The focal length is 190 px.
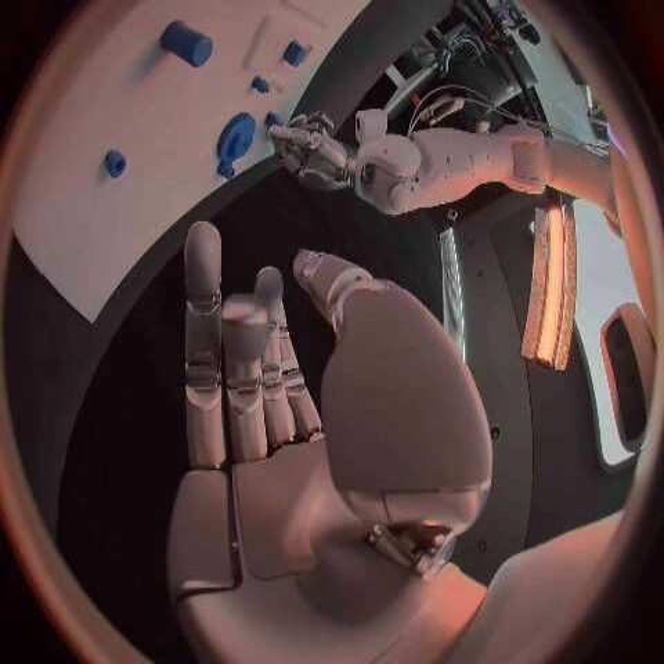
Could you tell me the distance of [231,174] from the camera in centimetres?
21.4

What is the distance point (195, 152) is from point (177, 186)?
0.124ft

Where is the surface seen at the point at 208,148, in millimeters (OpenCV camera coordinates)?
(-141, -175, 155)

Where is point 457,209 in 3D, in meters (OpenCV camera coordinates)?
(1.762, -1.322, 1.950)

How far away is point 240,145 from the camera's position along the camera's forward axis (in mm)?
182

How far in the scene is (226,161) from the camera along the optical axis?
190 mm

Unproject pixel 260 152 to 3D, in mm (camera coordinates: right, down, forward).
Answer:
(-122, -266, 274)

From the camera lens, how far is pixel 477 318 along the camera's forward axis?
1349 mm

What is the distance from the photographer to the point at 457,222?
2033 millimetres

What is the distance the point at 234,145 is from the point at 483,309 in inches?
75.65

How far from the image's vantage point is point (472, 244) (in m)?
1.69

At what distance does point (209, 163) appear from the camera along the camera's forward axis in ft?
0.58

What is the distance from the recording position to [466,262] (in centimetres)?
167.8

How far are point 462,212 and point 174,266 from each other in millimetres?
2947

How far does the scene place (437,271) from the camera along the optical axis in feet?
5.91
